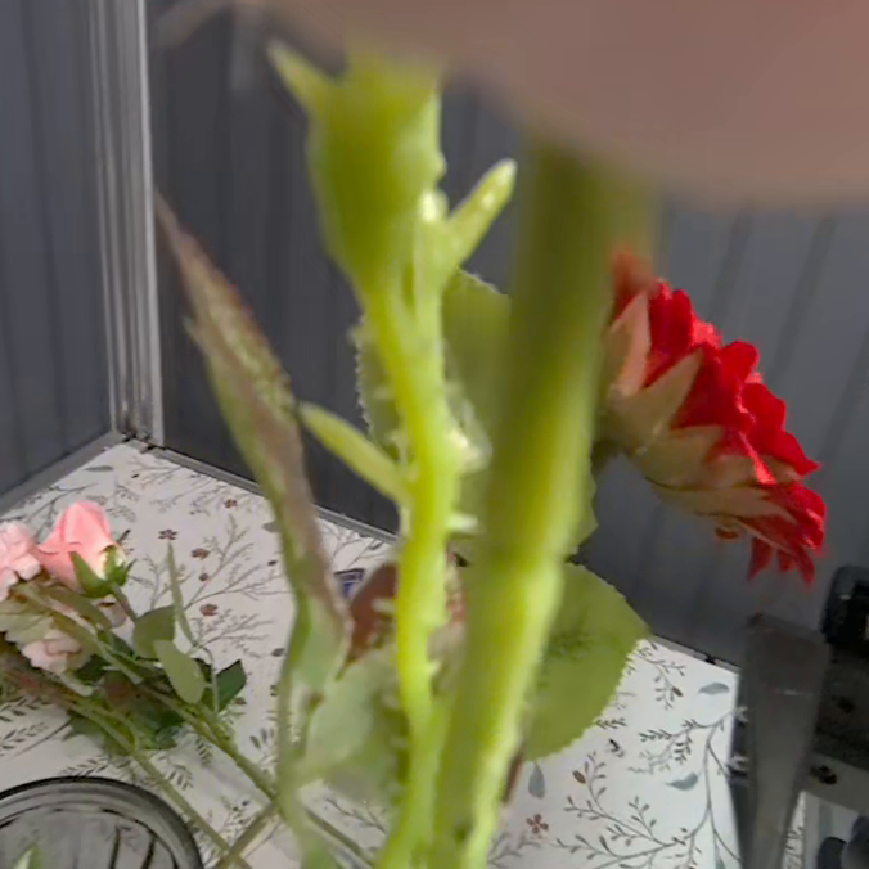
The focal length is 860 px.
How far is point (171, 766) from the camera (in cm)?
58.4
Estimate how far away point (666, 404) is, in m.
0.200
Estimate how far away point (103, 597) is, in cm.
59.3
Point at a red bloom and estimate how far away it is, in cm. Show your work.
Pixel: (696, 417)
Edge pixels: (656, 489), (756, 368)
Size in pixels = sqrt((756 - 656)^2 + (489 - 368)^2) = 157 px
Actual size ≈ 3.6 cm
Distance = focal length * actual size / size in pixels = 860 * 3.6 / 157 = 19.7 cm
